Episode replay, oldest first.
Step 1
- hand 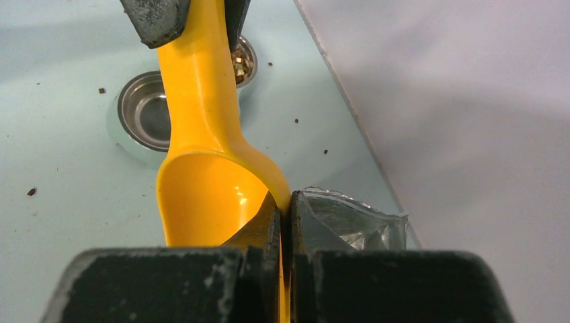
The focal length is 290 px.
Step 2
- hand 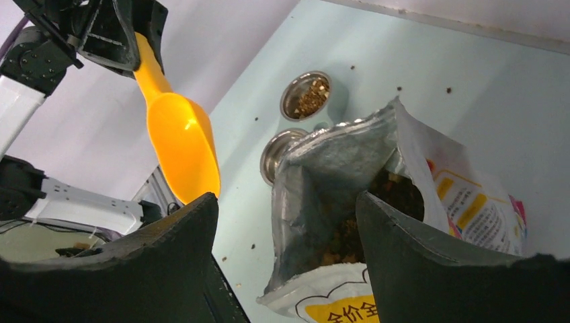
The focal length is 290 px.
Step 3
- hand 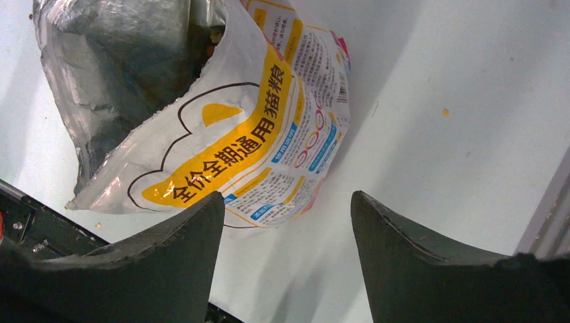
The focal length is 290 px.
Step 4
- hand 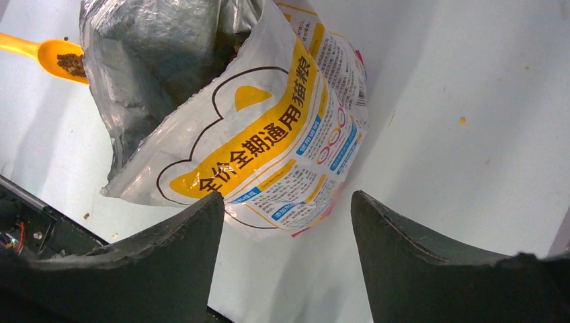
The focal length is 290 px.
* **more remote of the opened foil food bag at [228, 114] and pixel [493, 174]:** pixel [493, 174]
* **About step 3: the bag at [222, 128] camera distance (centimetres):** 17.7
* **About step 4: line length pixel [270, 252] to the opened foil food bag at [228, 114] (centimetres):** 32.1
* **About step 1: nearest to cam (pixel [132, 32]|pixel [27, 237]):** pixel [27, 237]
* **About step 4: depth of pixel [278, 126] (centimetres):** 19.6
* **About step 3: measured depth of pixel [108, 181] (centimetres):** 19.3
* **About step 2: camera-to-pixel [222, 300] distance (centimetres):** 61.9
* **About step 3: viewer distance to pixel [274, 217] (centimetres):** 30.1
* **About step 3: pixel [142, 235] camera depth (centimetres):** 9.0
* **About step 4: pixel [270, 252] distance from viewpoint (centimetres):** 45.3
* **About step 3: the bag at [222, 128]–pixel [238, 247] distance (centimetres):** 33.1
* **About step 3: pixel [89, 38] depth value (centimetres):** 24.6
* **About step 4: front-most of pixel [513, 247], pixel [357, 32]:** pixel [513, 247]
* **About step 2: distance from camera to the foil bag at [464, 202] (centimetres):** 27.2
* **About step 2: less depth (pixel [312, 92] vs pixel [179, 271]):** pixel [179, 271]
